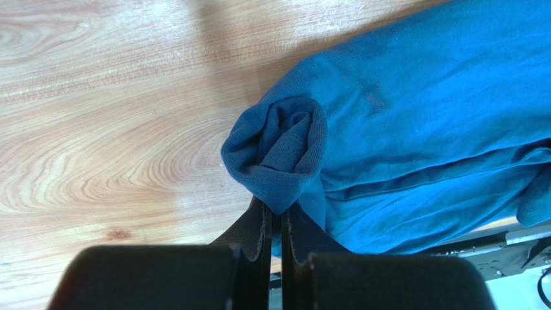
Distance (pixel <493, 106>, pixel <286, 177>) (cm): 13.5
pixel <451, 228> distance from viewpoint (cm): 24.0
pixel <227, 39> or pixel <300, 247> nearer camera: pixel <300, 247>
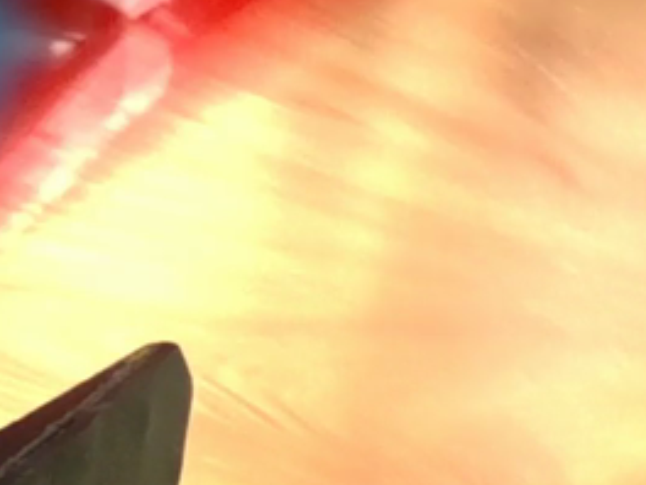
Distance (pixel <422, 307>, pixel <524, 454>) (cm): 5.9
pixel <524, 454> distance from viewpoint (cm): 31.9
